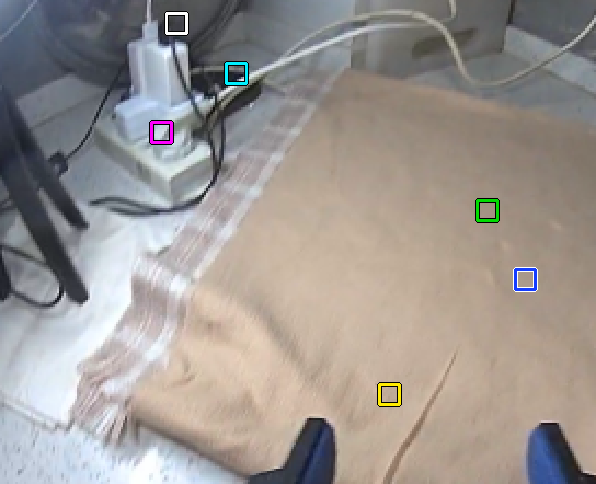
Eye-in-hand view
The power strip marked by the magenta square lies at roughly 40.6 centimeters from the camera.
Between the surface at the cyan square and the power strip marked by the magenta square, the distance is 19.8 centimeters.
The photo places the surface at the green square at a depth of 38.1 centimeters.
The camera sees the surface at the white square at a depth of 59.2 centimeters.
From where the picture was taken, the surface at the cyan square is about 56.8 centimeters away.
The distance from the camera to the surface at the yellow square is 26.2 centimeters.
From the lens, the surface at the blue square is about 32.3 centimeters away.
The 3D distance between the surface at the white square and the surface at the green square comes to 46.6 centimeters.
